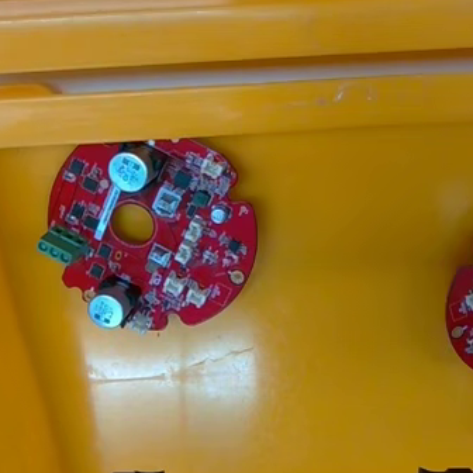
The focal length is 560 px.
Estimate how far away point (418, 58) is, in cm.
16.7
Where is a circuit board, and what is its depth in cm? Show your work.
Location: (193, 263)
Edge pixels: (76, 240), (254, 229)
Size in pixels = √((254 − 76)² + (240 − 229)²) = 178 px
True size ≈ 7.8 cm
Distance = focal length × true size ÷ size in pixels = 560 × 7.8 ÷ 178 = 24.5 cm
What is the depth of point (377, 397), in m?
0.293
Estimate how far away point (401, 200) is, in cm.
24.7
